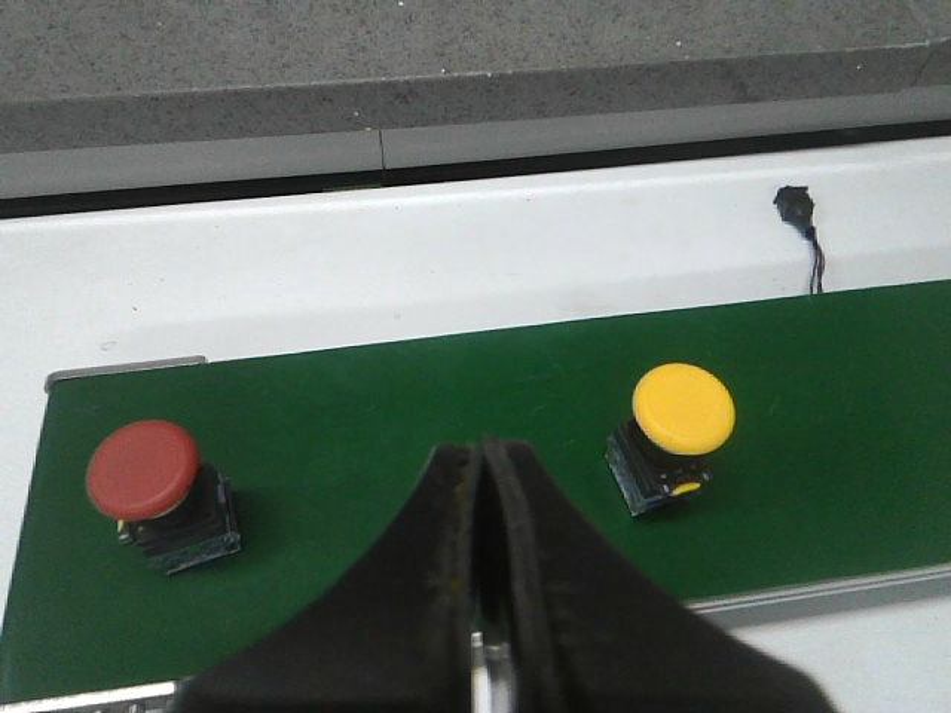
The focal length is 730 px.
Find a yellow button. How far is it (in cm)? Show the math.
Location: (685, 412)
Edges: (647, 372), (720, 445)
Size in the image = sqrt((720 - 647)^2 + (445 - 372)^2) = 103 px
Real size ≈ 3.8 cm
Distance from the camera = focal length * real size / size in the image = 730 * 3.8 / 103 = 26.9 cm
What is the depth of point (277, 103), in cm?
46.1
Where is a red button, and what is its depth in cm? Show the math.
Location: (143, 468)
Edges: (88, 470), (196, 470)
Size in the image = 196 - 88 = 108 px
Real size ≈ 3.8 cm
Distance from the camera = focal length * real size / size in the image = 730 * 3.8 / 108 = 25.7 cm
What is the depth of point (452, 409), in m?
0.357
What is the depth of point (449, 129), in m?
0.508
